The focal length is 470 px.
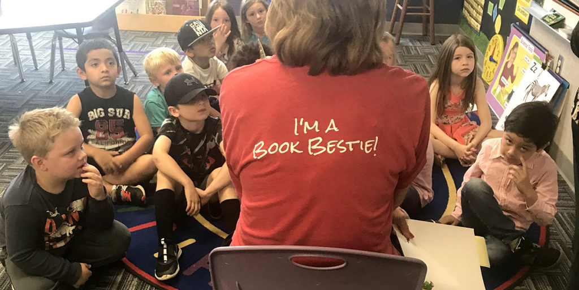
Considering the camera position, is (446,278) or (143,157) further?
(143,157)

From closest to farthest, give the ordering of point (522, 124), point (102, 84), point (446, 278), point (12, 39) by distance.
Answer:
point (446, 278) → point (522, 124) → point (102, 84) → point (12, 39)

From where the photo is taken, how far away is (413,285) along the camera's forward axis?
36.7 inches

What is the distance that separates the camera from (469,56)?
8.17 ft

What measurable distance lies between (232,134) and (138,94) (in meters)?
2.53

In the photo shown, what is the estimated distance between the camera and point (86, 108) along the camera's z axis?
2.19 meters

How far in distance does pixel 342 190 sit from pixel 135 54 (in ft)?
11.7

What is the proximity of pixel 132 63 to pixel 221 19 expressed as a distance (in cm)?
138

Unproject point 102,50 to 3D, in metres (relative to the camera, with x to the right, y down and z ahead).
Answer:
(-0.90, -0.45, 2.23)

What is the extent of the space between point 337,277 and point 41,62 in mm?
3786

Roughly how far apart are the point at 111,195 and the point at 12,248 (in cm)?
68

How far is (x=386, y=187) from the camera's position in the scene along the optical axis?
1.01 metres

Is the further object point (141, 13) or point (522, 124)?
point (141, 13)

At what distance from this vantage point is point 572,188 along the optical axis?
7.98 ft

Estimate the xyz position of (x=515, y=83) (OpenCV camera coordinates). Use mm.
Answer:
(1506, -408, 3100)

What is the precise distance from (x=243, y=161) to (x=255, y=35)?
2147mm

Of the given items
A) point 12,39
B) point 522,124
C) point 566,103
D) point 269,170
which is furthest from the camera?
point 12,39

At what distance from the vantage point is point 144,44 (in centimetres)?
432

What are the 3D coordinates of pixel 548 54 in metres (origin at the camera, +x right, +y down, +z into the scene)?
(1.57, -0.55, 2.82)

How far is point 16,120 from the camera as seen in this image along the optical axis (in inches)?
117

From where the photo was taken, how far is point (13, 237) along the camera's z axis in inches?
60.4

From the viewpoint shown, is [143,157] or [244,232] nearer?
[244,232]

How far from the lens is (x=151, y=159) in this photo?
2.26 metres
